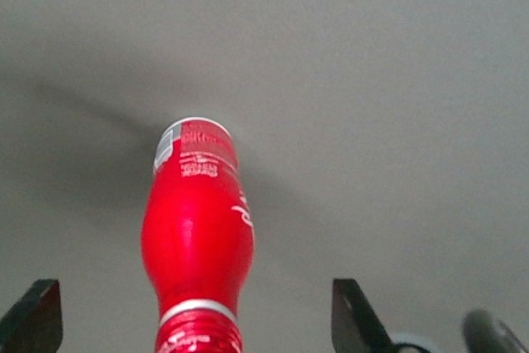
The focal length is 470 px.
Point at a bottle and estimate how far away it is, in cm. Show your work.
Location: (197, 224)
Edges: (145, 264), (249, 264)
Span in the image = 249 - 145 = 104 px
Actual span ~ 4.0 cm
Distance = focal length * actual span / span in the image = 470 * 4.0 / 104 = 18.1 cm
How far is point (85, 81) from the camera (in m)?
0.28
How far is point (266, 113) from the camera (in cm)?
29.6
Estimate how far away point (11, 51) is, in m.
0.27
